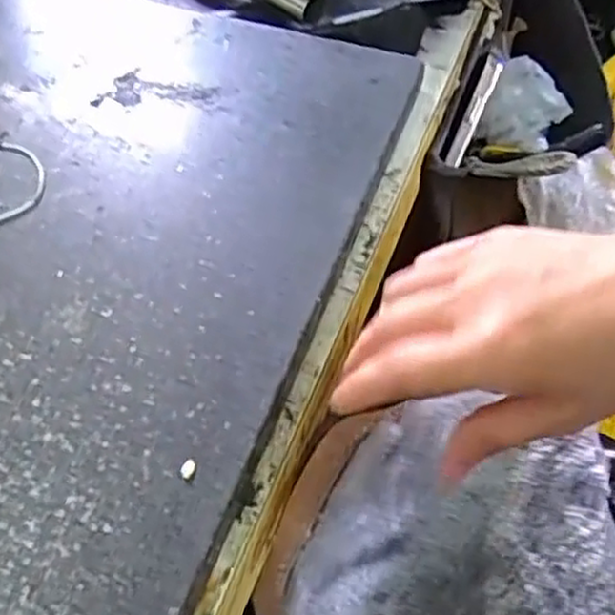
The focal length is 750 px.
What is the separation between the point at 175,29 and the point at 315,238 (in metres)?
0.185

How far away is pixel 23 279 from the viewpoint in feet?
1.097

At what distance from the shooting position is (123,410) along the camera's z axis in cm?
29.6

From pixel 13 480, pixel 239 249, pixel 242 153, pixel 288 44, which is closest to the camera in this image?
pixel 13 480

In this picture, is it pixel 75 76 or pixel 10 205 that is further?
pixel 75 76

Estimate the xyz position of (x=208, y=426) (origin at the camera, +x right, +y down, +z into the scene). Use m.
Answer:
(-0.037, 0.045, 0.290)

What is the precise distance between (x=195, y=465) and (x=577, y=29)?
1.490ft

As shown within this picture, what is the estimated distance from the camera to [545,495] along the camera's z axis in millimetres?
355

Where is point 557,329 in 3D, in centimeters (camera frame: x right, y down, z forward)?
(8.5, 0.7, 24.8)

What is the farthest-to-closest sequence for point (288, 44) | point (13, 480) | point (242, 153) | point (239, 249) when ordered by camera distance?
point (288, 44) > point (242, 153) > point (239, 249) > point (13, 480)

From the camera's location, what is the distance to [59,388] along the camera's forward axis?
11.91 inches

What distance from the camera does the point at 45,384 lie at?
0.304 m

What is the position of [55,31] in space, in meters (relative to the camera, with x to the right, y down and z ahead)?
(-0.145, -0.161, 0.441)

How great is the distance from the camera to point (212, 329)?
12.45 inches

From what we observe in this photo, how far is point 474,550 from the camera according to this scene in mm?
356

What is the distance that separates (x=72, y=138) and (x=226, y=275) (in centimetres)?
12.2

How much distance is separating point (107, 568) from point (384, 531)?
0.460 feet

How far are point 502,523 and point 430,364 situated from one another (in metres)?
0.135

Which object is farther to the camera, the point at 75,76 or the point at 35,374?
the point at 75,76

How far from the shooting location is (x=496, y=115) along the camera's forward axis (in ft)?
1.778

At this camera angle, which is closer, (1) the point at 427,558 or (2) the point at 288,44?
(1) the point at 427,558

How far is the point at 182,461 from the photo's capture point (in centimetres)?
28.2

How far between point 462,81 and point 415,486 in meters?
0.255
